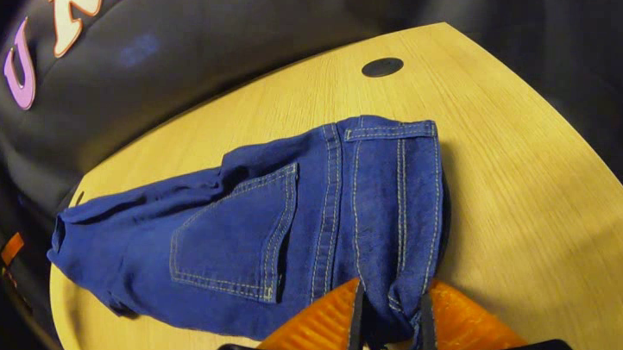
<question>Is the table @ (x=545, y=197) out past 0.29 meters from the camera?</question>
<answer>No.</answer>
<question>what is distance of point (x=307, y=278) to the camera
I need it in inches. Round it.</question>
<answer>Roughly 6 inches.</answer>
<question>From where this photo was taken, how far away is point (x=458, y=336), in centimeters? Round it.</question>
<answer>Roughly 7 centimeters.</answer>
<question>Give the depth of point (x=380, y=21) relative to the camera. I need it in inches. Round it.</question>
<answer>Roughly 16 inches.</answer>
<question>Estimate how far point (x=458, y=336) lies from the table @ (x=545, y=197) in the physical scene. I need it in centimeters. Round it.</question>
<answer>Roughly 14 centimeters.</answer>
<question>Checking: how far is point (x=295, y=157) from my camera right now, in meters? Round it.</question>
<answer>Roughly 0.23 meters.</answer>
